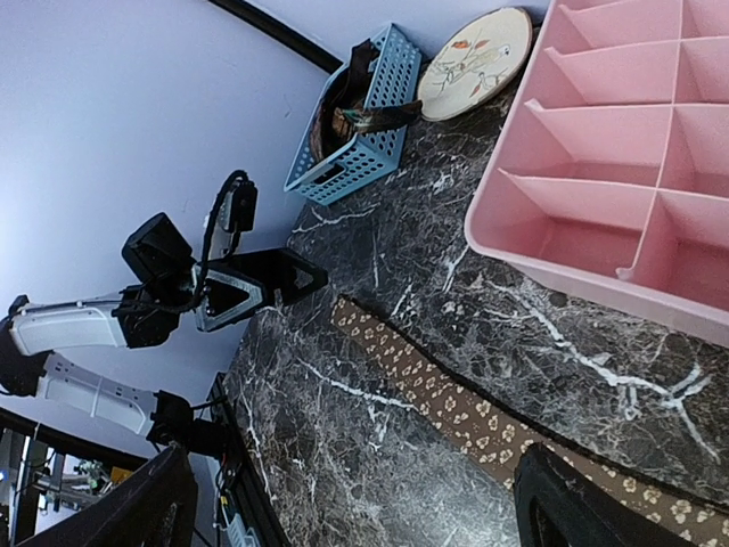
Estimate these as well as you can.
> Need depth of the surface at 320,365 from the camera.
48.9 centimeters
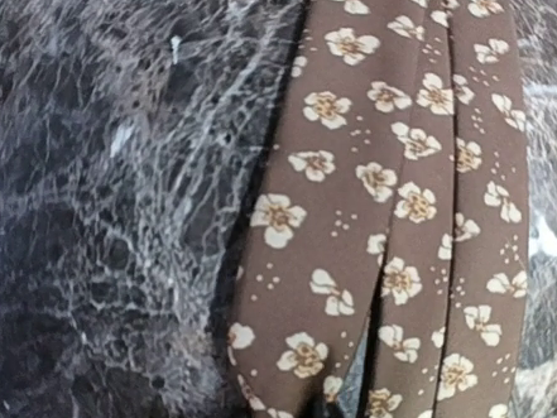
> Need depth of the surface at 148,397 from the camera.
9.7 centimeters
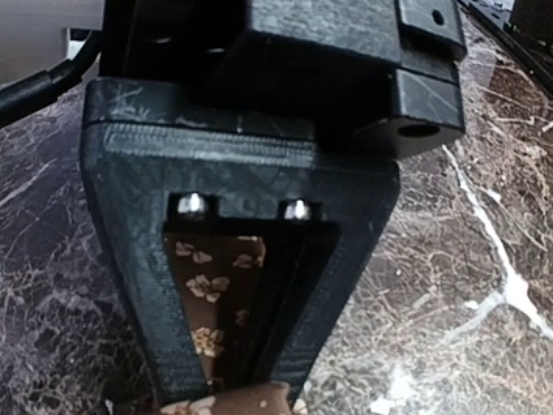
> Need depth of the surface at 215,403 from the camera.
7.8 centimeters
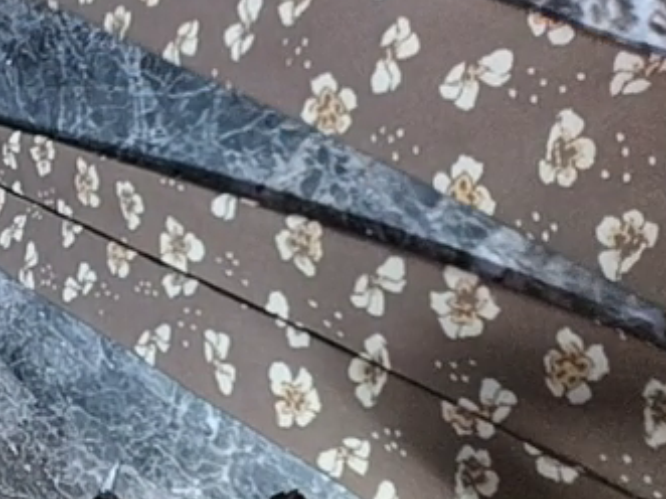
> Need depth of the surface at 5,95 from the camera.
17.9 centimeters
